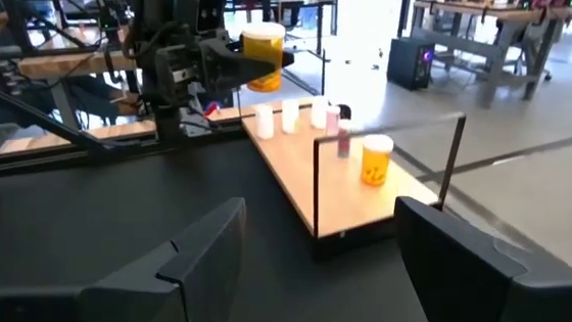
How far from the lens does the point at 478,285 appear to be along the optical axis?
65mm

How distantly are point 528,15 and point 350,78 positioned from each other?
6.189 feet

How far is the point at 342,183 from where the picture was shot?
0.535m

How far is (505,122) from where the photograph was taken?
9.308 feet

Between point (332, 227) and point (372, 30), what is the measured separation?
166.67 inches

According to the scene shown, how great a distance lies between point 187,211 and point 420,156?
2.198 metres

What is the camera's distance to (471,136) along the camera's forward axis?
264.3 cm

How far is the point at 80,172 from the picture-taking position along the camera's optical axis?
748mm

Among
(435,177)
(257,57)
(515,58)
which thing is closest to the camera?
(257,57)

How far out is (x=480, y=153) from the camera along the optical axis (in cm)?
239.2

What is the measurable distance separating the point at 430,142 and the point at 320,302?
8.315 feet

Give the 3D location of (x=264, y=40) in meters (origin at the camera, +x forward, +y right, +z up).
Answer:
(0.381, -0.025, 0.139)

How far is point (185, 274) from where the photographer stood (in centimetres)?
6.2

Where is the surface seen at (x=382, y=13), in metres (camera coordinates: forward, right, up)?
(4.080, 1.216, 1.849)

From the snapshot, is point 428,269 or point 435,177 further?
point 435,177

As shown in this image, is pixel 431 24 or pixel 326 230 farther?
pixel 431 24

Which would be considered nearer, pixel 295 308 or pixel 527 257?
pixel 527 257

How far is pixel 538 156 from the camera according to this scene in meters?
2.380

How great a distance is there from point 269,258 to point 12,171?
63.0 cm

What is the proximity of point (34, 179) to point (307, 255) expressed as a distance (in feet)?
2.075

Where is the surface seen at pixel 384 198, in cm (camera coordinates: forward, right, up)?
(49.8, 15.0, -5.7)

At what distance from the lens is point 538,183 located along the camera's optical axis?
2.082 m

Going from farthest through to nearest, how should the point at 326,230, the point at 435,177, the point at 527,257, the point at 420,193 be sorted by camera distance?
1. the point at 435,177
2. the point at 420,193
3. the point at 326,230
4. the point at 527,257
